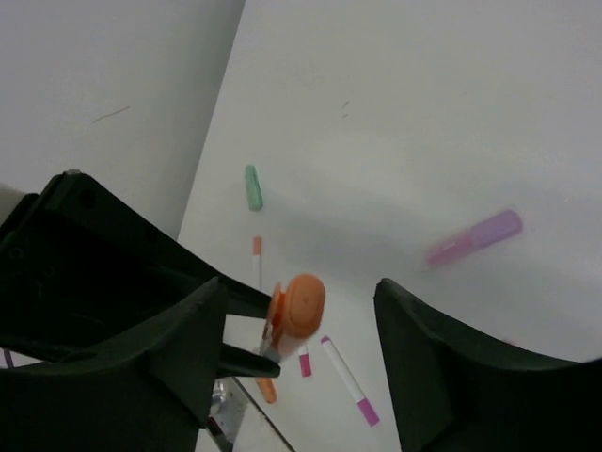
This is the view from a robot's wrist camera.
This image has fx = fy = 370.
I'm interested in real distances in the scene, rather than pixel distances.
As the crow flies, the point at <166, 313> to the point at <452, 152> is 0.378m.
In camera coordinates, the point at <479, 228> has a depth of 0.375m.
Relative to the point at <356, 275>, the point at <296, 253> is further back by 0.079m.
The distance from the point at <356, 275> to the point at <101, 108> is 0.596m.
